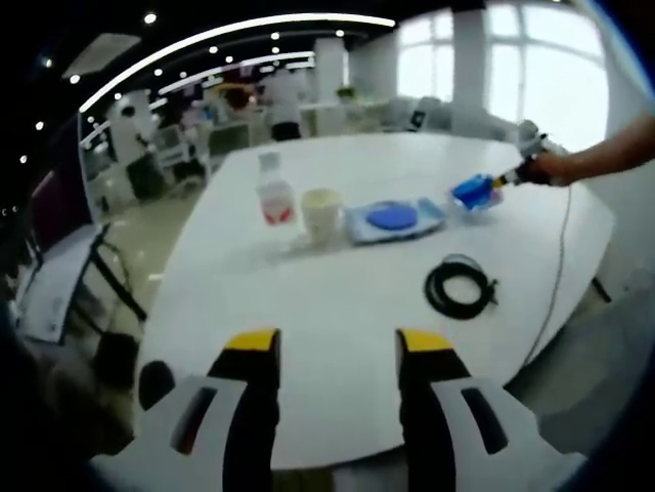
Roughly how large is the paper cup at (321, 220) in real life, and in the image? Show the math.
Physical size ≈ 9.7 cm
Edge pixels: (321, 189), (321, 244)
Apparent size = 244 − 189 = 55 px
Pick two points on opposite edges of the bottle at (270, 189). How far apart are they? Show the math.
Physical size ≈ 5.1 cm
Edge pixels: (257, 193), (290, 185)
Apparent size = √((290 − 257)² + (193 − 185)²) = 34 px
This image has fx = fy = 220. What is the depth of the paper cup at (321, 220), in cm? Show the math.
Distance = focal length × physical size ÷ apparent size = 220 × 9.7 ÷ 55 = 38.8 cm
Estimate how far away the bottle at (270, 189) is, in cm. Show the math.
Distance = focal length × physical size ÷ apparent size = 220 × 5.1 ÷ 34 = 33.0 cm
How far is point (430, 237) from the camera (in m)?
0.391
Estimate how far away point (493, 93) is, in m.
1.685
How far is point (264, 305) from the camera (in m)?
0.288
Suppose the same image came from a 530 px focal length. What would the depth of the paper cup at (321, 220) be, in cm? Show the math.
Distance = focal length × physical size ÷ apparent size = 530 × 9.7 ÷ 55 = 93.5 cm
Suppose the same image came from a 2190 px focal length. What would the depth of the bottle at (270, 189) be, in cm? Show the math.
Distance = focal length × physical size ÷ apparent size = 2190 × 5.1 ÷ 34 = 328.5 cm
